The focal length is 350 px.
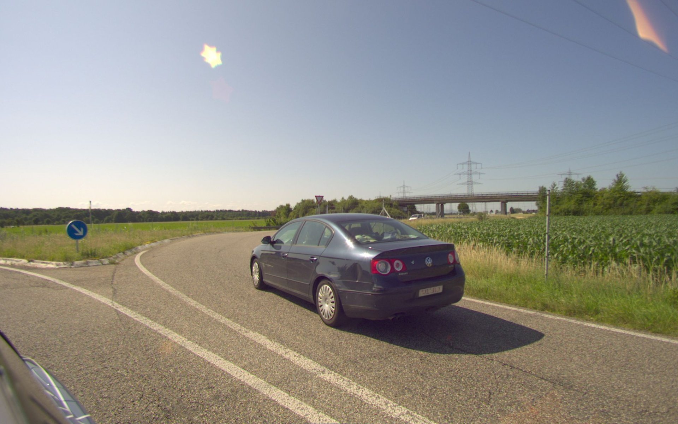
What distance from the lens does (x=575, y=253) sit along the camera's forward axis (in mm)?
10728

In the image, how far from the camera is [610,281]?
676 cm

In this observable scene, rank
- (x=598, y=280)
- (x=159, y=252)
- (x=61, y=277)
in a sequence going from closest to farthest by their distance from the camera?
(x=598, y=280) < (x=61, y=277) < (x=159, y=252)

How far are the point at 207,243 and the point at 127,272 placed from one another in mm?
9812

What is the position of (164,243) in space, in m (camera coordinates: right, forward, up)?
(-8.73, 18.17, -1.66)

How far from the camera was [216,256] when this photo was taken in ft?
41.7

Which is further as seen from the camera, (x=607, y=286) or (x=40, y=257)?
(x=40, y=257)

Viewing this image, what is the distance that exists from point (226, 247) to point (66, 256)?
692 cm

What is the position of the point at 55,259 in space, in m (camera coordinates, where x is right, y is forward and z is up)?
(-8.11, 10.26, -1.38)

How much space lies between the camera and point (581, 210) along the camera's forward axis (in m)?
79.1

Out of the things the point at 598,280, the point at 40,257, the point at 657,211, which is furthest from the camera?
the point at 657,211

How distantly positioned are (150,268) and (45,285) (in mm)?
2502

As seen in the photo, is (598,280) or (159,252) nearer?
(598,280)

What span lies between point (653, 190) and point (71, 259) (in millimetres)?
100459

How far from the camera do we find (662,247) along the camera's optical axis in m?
10.5

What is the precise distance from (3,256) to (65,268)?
3307 mm

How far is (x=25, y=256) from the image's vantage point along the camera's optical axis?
10.8 meters

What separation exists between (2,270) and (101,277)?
350 centimetres

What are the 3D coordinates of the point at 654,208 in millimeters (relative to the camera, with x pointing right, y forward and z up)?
(67931, 74736, 500)

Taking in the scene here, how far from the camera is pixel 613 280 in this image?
6732 mm

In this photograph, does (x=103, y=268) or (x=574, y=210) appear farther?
(x=574, y=210)

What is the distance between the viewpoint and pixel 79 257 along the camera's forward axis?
10.6 m

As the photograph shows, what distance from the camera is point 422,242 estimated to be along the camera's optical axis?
3956 millimetres
